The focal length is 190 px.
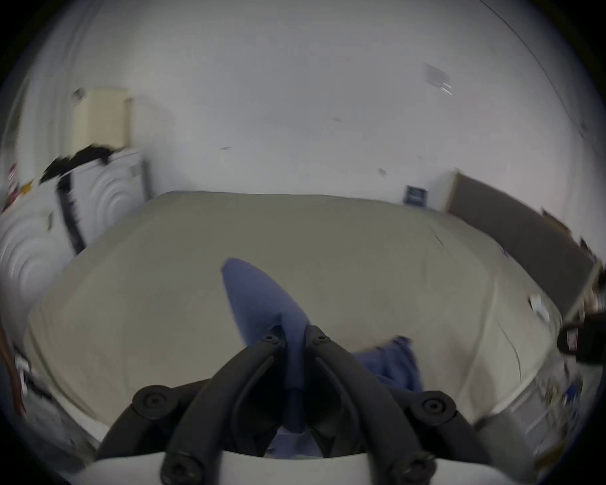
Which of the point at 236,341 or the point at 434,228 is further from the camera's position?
the point at 434,228

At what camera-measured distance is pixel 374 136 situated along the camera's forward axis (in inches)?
38.90

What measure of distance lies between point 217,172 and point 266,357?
1.228m

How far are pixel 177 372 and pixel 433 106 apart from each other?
1.686 meters

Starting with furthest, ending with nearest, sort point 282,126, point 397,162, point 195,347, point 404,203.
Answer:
point 404,203 → point 397,162 → point 282,126 → point 195,347

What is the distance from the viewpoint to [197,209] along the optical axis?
2.575 ft

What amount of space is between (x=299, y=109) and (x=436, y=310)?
3.683 ft

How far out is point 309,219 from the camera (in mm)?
742

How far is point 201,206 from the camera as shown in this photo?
0.815 metres

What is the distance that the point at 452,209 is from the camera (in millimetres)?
1059

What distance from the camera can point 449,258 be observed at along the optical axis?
558mm

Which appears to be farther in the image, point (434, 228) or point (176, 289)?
point (434, 228)

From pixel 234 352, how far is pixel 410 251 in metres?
0.601

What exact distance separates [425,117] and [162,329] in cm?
159.3

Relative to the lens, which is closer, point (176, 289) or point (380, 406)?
point (380, 406)

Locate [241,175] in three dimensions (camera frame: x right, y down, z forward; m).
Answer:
(-0.381, -0.420, 1.086)

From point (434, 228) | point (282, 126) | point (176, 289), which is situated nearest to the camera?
point (176, 289)

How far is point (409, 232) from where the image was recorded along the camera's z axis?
717 millimetres

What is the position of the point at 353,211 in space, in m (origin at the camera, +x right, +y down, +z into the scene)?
(0.241, -0.149, 0.878)

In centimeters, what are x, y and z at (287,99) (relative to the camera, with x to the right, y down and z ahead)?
(-8.4, -81.7, 87.6)

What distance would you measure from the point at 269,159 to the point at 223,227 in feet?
2.002

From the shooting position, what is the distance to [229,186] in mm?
1117

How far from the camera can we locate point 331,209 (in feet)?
2.877
